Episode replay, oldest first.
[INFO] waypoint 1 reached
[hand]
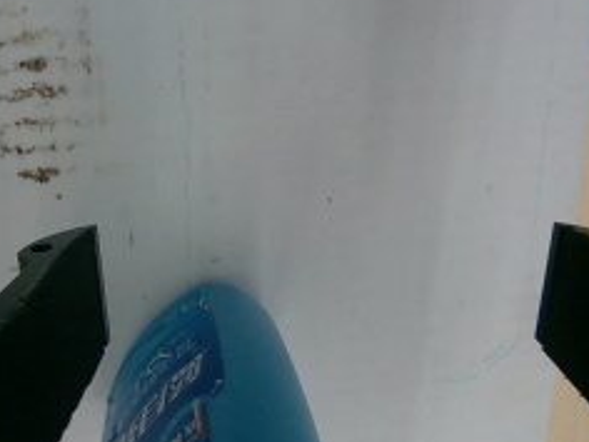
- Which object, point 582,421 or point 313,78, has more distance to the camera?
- point 582,421
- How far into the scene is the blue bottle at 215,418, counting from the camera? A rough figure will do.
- 15cm
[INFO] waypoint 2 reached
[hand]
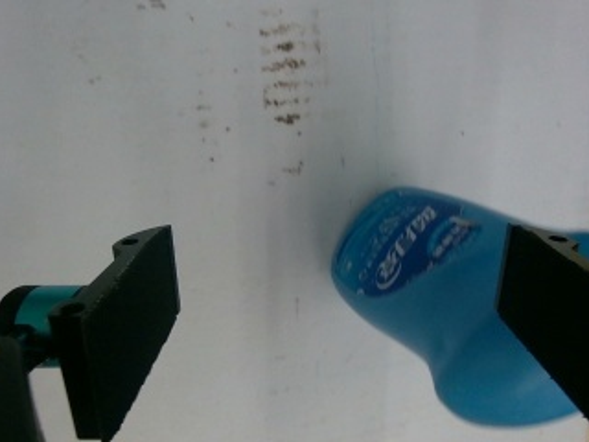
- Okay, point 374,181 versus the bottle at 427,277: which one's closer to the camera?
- the bottle at 427,277
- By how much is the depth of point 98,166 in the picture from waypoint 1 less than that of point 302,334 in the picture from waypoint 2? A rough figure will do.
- 6cm
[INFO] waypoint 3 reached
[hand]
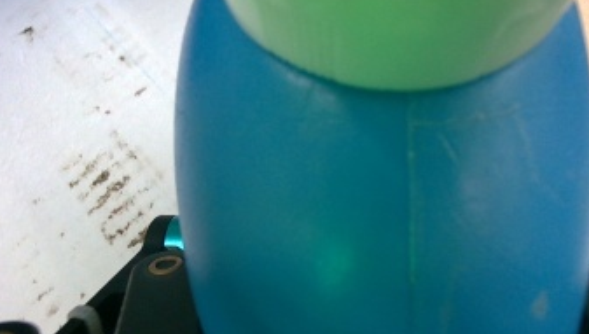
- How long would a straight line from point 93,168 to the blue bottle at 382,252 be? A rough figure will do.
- 22cm
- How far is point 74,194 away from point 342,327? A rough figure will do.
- 21cm
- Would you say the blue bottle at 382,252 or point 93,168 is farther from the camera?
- point 93,168
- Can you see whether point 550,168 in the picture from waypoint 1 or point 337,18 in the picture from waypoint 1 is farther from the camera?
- point 550,168 in the picture from waypoint 1
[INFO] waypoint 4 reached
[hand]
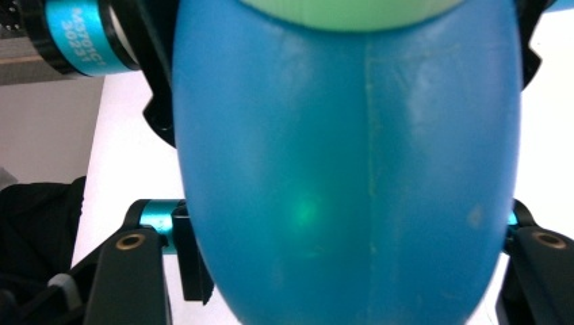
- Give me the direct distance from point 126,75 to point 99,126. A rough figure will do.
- 6cm
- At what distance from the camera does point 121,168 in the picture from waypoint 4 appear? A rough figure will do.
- 27cm
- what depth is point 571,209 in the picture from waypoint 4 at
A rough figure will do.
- 21cm
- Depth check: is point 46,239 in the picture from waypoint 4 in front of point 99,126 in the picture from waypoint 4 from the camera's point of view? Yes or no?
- no
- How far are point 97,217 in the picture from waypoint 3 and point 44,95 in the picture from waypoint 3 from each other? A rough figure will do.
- 10cm
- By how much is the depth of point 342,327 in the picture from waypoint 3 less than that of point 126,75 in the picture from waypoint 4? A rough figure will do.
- 26cm
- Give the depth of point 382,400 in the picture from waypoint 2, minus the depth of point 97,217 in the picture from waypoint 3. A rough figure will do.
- 10cm
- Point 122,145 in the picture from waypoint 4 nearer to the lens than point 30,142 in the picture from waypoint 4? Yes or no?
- yes
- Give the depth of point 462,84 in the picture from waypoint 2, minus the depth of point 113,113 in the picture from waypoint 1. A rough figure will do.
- 6cm
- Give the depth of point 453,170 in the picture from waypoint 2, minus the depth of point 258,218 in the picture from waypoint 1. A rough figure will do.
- 4cm
